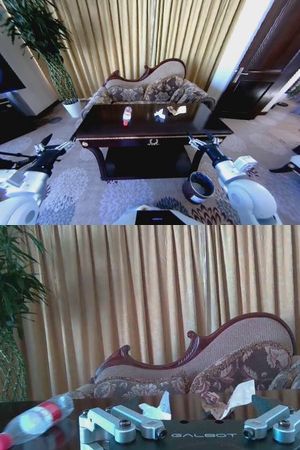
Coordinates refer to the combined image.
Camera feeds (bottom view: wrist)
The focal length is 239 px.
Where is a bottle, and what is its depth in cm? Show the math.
Position in the image: (32, 421)
Endpoints: (25, 411), (38, 436)
Span in pixels = √((38 − 25)² + (436 − 411)²) = 28 px
Actual span ≈ 6.3 cm
Depth = focal length × actual span ÷ span in pixels = 239 × 6.3 ÷ 28 = 53.8 cm
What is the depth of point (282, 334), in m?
1.82
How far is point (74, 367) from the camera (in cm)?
260.0
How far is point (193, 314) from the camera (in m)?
2.42
